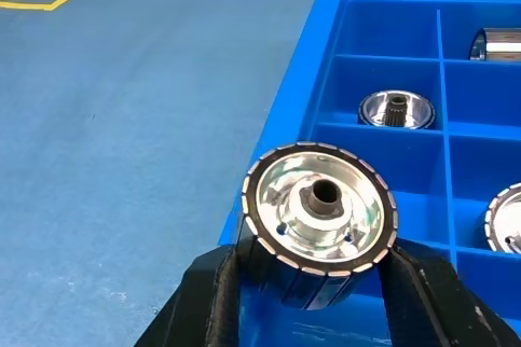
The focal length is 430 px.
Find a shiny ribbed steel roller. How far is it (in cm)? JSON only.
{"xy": [318, 212], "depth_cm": 9.7}
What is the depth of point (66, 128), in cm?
28.6
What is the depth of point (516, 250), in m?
0.155
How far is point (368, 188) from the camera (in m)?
0.106
